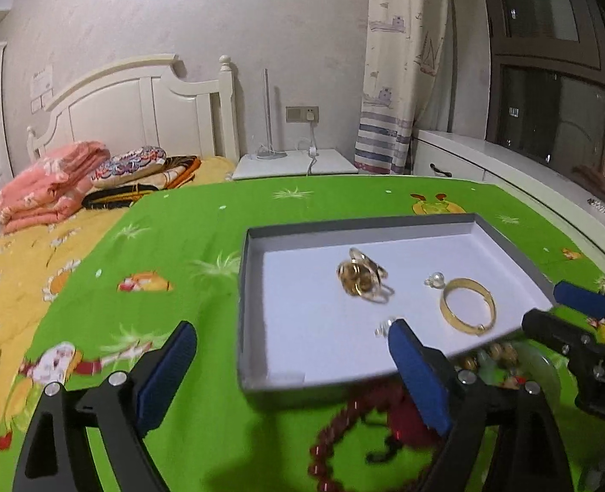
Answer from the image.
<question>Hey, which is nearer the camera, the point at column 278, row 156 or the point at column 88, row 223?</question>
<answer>the point at column 88, row 223</answer>
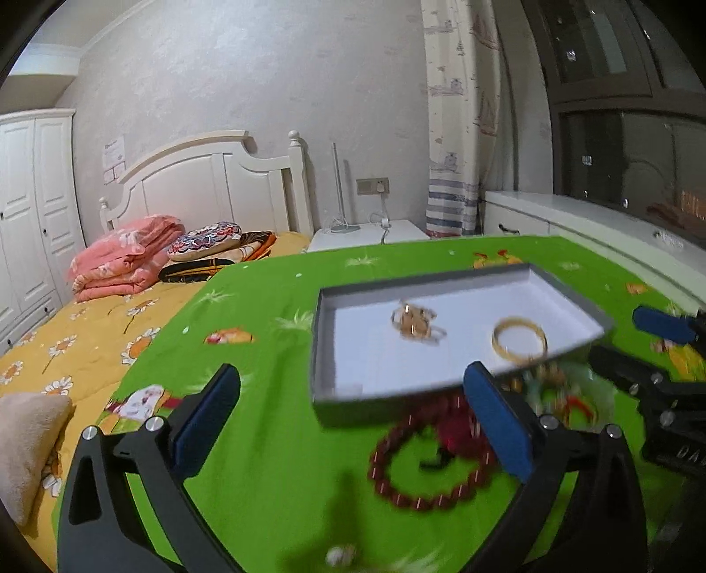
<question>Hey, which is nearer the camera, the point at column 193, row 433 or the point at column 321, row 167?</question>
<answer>the point at column 193, row 433</answer>
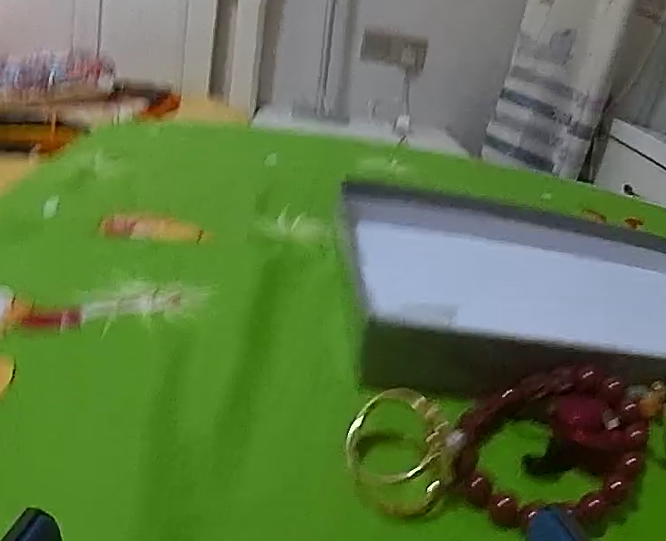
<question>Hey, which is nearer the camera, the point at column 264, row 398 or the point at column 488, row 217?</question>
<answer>the point at column 264, row 398</answer>
